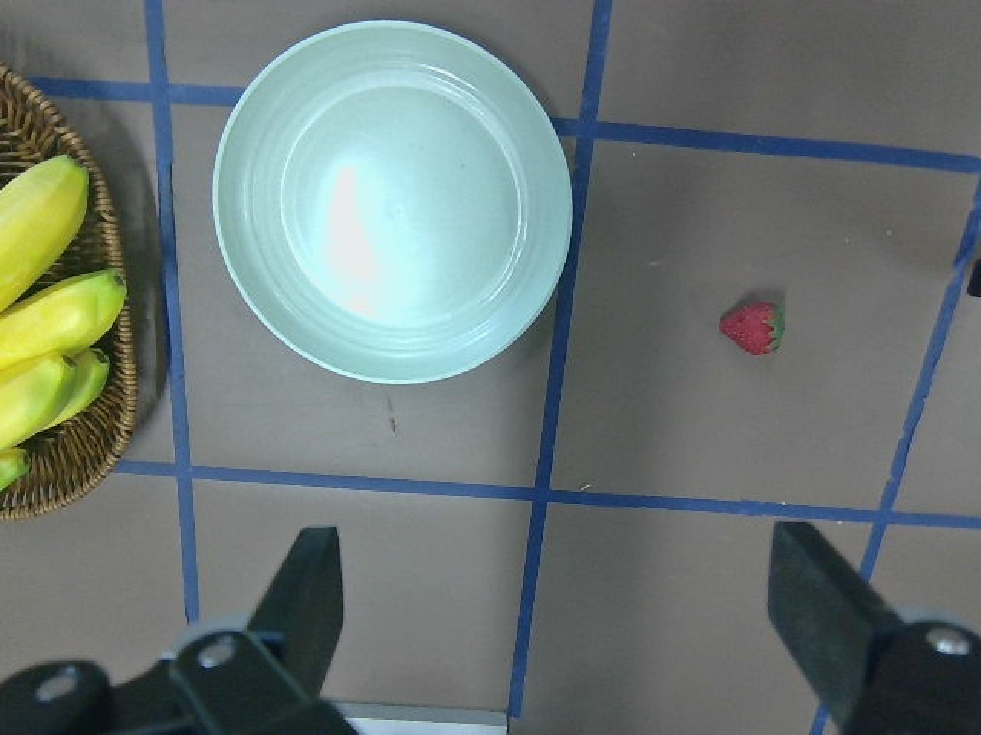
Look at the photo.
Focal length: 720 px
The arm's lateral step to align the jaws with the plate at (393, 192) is eight centimetres left.
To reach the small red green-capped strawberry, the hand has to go right.
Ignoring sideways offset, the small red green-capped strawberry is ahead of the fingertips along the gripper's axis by twenty-seven centimetres.
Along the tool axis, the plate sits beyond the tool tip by twenty-seven centimetres.
